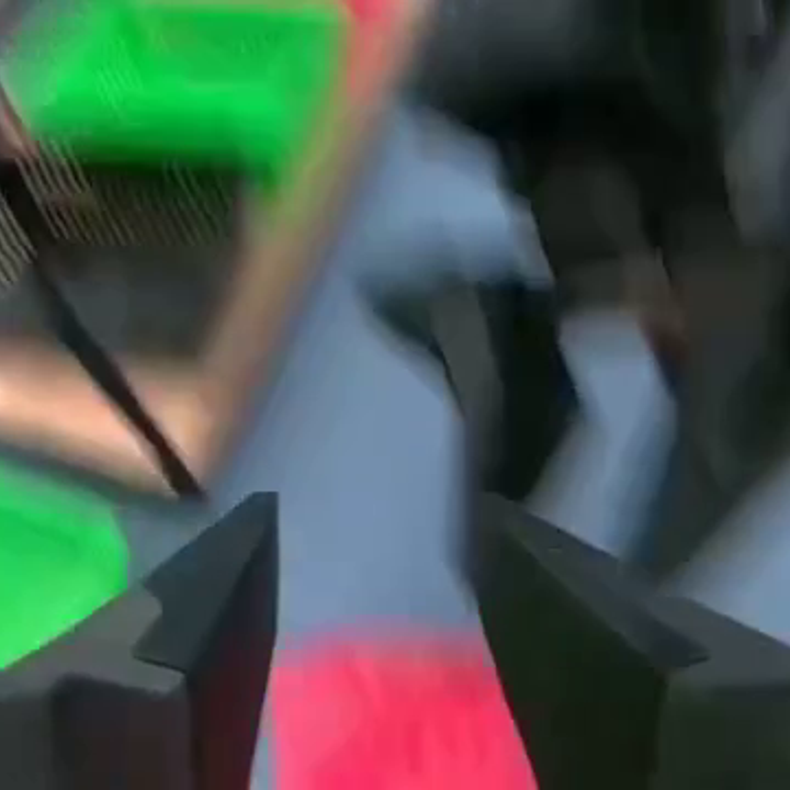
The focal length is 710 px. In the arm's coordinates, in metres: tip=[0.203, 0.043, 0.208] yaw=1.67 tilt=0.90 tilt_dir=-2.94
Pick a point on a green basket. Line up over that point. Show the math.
Green basket: at (218, 53)
Going straight down, the gripper lands at: (402, 717)
Offset right in the picture ≈ -0.087 m
Offset up in the picture ≈ 0.373 m
Picture right, in the arm's axes = (cos(yaw), sin(yaw)) = (cos(1.67), sin(1.67)) = (-0.099, 0.995)
Picture up, in the arm's axes = (-sin(yaw), cos(yaw)) = (-0.995, -0.099)
Move = offset right · picture right + offset up · picture up = -0.087 · (-0.099, 0.995) + 0.373 · (-0.995, -0.099) = (-0.363, -0.123) m
Goal = tip + move = (0.203, 0.043) + (-0.363, -0.123) = (-0.160, -0.080) m
Distance to move = √((-0.363)² + (-0.123)²) = 0.383 m
Lined up to begin with (within 0.02 m)? 0.383 ≥ 0.02, so no
